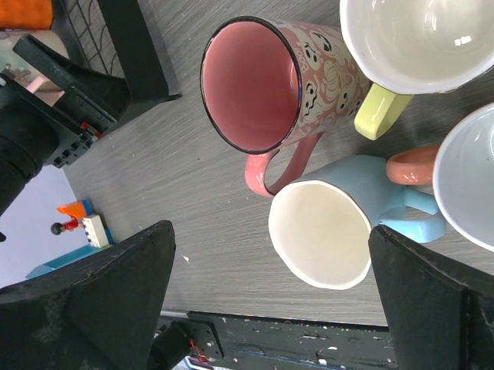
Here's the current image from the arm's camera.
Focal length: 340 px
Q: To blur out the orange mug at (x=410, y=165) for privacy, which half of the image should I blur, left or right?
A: Right.
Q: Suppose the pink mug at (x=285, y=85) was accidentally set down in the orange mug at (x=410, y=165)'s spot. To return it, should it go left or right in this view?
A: Left.
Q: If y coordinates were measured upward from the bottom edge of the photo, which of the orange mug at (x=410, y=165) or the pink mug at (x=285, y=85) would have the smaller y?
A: The orange mug.
